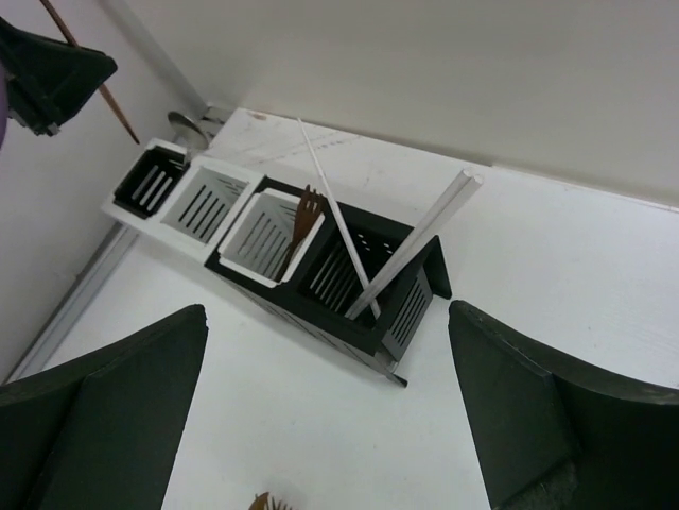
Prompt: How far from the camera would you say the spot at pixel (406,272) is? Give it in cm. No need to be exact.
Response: 32 centimeters from the camera.

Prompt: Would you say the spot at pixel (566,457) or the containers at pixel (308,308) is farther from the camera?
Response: The containers at pixel (308,308) is further away.

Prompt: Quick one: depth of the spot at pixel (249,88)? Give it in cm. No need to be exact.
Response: 63 centimeters or so.

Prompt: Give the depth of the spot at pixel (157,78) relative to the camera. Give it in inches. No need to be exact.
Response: About 29 inches from the camera.

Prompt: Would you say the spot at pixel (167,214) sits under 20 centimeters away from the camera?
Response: no

